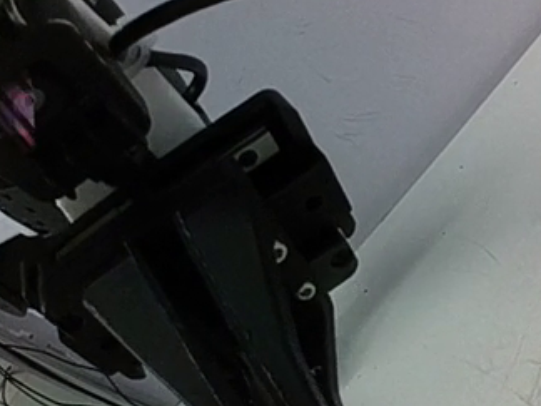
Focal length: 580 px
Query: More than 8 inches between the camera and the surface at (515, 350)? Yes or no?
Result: Yes.
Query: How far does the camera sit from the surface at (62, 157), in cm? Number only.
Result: 13.6
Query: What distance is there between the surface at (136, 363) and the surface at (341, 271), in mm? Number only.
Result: 78
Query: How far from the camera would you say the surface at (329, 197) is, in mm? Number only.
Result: 191
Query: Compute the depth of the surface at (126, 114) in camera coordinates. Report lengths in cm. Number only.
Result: 13.8
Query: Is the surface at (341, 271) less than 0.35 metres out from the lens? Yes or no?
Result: Yes.
